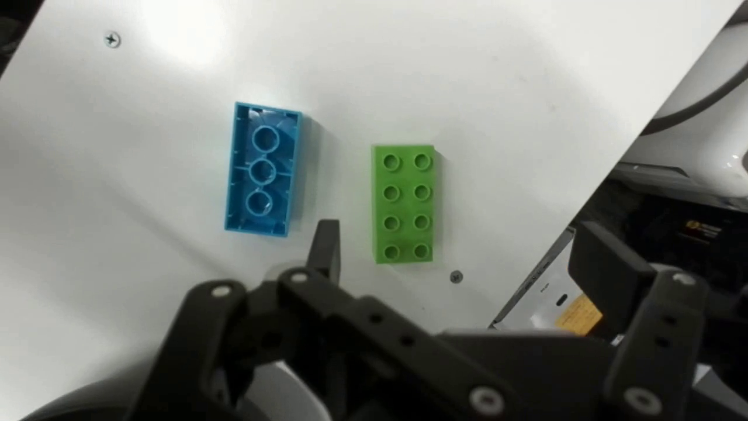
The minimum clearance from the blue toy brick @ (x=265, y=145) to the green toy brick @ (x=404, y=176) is 3.9 cm.
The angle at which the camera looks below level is 77 degrees.
